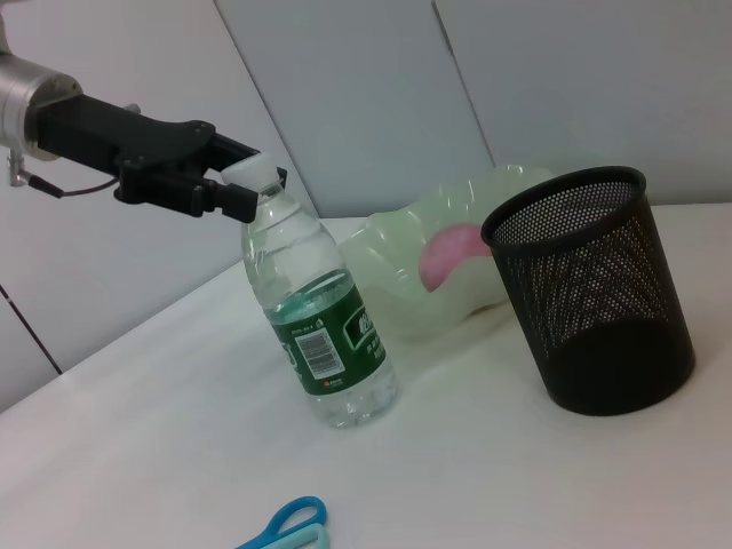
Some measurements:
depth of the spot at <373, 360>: 44.1 centimetres
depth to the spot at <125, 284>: 88.9 centimetres
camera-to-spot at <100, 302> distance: 87.6 centimetres
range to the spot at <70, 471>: 57.1 centimetres
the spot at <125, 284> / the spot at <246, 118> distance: 27.3 centimetres
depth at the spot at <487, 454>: 36.9 centimetres
